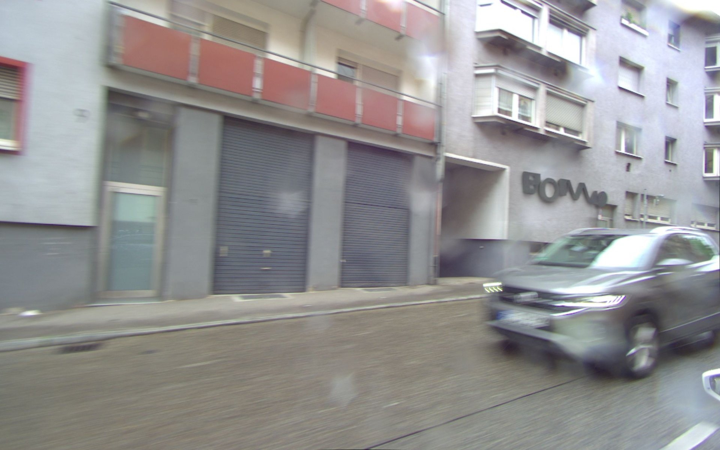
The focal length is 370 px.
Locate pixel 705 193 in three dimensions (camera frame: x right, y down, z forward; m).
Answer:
(17.86, -1.72, 19.21)

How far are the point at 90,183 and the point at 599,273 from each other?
8.38 m

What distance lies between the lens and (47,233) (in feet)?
21.9

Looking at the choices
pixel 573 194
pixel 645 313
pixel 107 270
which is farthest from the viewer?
pixel 573 194

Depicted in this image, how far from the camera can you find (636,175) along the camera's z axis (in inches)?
656

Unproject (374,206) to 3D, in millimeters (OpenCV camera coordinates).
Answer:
(336, -590, 10550)

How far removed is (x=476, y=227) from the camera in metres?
13.8

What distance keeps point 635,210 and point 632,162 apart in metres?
2.09

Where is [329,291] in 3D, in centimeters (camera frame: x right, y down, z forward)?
(-84, 153, 921)

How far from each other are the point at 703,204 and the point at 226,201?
2409 centimetres

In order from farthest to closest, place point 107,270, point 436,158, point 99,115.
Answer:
point 436,158, point 107,270, point 99,115

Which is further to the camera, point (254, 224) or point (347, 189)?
point (347, 189)

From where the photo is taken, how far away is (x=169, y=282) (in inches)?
302

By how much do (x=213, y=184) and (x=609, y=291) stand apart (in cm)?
750

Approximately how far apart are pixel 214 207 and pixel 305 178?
2.34 meters

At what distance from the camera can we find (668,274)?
14.7 feet

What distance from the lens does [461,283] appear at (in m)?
11.1

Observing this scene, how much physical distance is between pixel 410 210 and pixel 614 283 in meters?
7.15

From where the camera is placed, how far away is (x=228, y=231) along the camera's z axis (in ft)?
27.6

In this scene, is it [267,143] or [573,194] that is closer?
[267,143]

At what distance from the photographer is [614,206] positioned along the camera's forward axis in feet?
52.6

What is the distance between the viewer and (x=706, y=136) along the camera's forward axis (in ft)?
63.2
